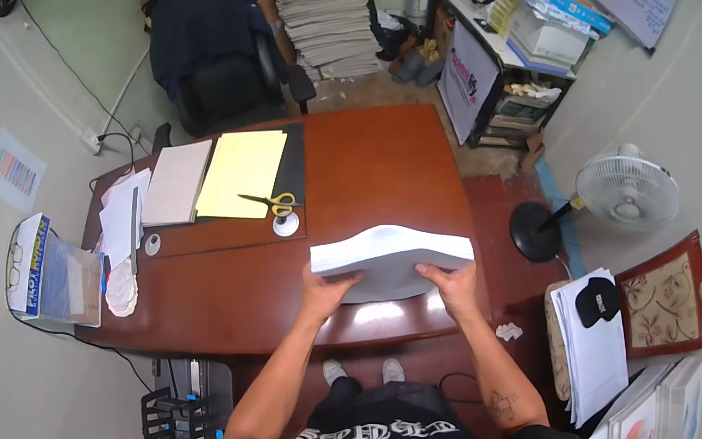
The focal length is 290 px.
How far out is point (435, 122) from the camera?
0.787 meters

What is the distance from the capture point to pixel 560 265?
129.5 centimetres

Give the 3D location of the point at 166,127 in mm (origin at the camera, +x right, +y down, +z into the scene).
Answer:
(-793, -416, 1002)

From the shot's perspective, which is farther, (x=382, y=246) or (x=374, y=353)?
(x=374, y=353)

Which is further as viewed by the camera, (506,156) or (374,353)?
(506,156)

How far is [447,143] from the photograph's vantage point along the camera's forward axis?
75.9 cm

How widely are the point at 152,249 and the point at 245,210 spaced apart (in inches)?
13.05

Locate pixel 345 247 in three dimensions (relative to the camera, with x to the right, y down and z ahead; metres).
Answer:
(-0.007, 0.036, 0.361)

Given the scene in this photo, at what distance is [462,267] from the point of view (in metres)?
0.402

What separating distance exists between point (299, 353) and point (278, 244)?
0.346 m

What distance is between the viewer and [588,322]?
2.521 ft

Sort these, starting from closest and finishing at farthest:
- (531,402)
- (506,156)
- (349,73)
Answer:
(531,402) < (506,156) < (349,73)

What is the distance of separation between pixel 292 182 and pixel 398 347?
1.103 meters

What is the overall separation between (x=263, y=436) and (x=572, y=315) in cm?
107.0

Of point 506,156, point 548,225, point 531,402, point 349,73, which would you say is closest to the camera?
point 531,402

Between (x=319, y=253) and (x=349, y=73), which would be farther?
(x=349, y=73)

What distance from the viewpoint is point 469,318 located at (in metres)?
0.380

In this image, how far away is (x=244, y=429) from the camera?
290 millimetres

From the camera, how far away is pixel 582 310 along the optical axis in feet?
2.579

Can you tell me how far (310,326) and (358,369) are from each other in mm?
991

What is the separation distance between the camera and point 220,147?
810 mm

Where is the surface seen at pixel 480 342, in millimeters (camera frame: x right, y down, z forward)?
(192, 177, 359)

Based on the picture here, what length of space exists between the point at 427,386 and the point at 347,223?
41.1 centimetres
